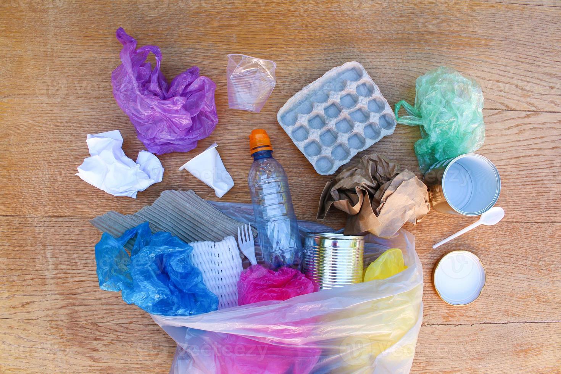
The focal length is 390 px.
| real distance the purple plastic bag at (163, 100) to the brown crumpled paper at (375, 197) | 31.3 centimeters |
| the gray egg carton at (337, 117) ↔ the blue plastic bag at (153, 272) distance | 32.7 centimeters |
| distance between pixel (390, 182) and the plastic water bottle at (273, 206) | 16.4 centimeters |
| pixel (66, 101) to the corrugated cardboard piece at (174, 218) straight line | 23.7 centimeters |
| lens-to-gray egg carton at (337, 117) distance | 56.5 centimeters |
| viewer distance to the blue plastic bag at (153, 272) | 48.0 centimeters |
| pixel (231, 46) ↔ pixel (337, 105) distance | 18.0 centimeters |
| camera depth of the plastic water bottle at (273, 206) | 55.7 centimeters |
